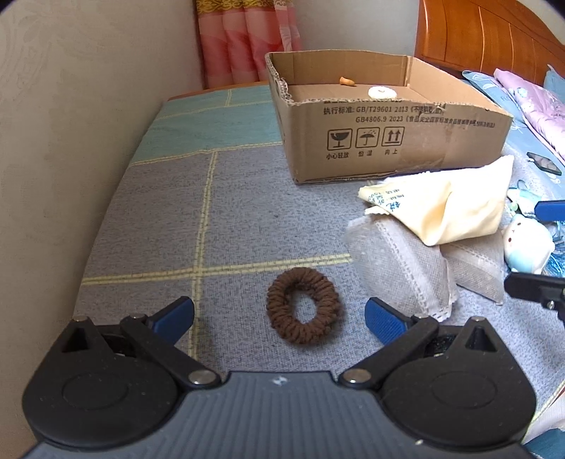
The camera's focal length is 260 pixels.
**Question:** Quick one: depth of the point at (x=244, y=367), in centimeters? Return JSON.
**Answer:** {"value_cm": 13.4}

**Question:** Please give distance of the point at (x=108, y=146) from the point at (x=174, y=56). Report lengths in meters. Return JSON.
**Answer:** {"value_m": 0.349}

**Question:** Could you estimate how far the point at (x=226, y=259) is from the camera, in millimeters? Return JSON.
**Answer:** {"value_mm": 181}

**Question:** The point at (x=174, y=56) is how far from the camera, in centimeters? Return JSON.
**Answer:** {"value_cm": 43.9}

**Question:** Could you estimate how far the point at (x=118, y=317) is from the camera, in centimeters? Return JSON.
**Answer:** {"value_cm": 15.4}

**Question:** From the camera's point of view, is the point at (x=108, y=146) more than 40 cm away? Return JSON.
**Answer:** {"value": false}

